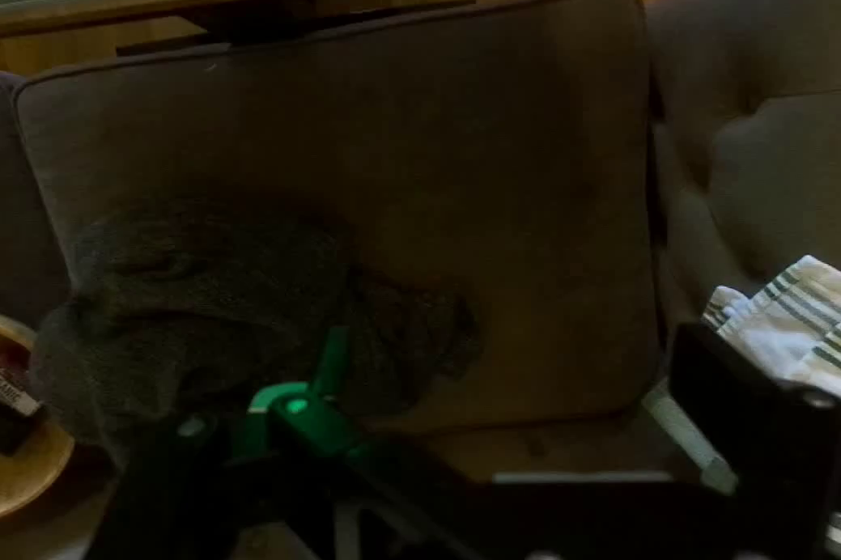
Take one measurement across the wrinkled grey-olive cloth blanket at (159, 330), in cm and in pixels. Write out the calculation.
Real size ≈ 41.6 cm
Opposite edges: (31, 356), (390, 286)
Size in pixels = √((390 − 31)² + (356 − 286)²) = 366 px
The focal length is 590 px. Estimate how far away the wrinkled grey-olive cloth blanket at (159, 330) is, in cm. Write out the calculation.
Depth = focal length × real size / size in pixels = 590 × 41.6 / 366 = 67.1 cm
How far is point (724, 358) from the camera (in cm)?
13.6
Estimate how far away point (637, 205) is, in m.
0.77
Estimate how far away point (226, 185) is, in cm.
75.6
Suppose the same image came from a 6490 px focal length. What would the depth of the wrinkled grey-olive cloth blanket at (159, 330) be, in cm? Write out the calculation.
Depth = focal length × real size / size in pixels = 6490 × 41.6 / 366 = 737.7 cm
